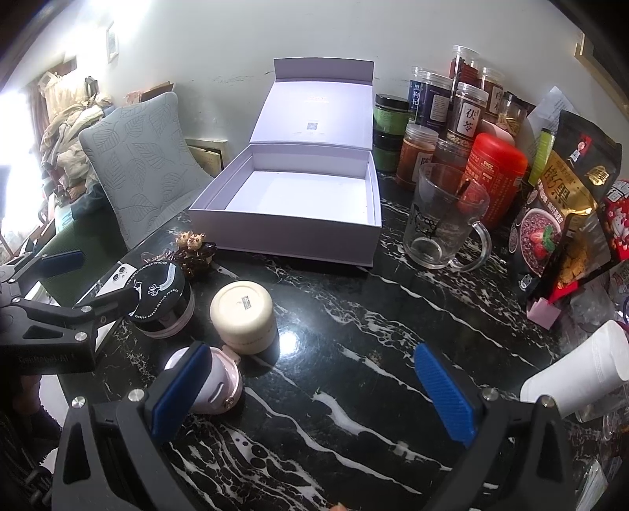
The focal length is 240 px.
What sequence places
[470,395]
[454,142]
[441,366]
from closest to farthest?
[470,395] < [441,366] < [454,142]

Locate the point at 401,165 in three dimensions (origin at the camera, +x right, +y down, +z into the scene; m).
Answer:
(0.163, -0.196, 0.392)

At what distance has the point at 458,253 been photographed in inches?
12.01

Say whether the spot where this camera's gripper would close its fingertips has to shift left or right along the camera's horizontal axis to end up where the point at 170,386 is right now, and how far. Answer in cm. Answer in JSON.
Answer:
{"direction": "left", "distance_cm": 5.3}

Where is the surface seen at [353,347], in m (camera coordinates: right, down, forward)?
(0.038, 0.070, 0.216)

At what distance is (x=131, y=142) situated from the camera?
1.944 feet

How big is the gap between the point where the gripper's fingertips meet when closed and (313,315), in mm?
109

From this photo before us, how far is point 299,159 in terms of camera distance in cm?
41.0

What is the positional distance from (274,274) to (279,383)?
123mm

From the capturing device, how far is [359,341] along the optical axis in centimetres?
22.0

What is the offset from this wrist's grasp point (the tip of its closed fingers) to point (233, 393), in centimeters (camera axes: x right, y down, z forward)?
(-6.2, 5.7, 3.3)

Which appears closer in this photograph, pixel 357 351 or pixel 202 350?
pixel 202 350

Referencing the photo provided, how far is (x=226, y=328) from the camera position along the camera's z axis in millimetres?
175

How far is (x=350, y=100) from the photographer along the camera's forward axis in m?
0.401

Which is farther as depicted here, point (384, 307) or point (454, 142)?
point (454, 142)

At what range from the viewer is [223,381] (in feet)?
0.499

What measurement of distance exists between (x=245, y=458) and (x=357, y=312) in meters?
0.176

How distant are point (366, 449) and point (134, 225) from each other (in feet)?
2.912

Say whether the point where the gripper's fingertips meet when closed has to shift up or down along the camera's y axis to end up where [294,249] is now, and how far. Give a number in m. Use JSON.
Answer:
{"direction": "up", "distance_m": 0.062}

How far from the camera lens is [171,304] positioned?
168 millimetres

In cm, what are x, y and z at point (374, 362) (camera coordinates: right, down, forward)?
(5.7, 8.3, 20.6)

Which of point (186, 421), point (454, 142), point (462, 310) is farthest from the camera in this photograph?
point (454, 142)

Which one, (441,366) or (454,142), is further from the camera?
(454,142)

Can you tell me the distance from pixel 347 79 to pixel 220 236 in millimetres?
459

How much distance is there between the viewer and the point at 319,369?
201 mm

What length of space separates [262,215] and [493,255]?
0.349 m

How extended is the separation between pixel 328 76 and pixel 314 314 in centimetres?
52.2
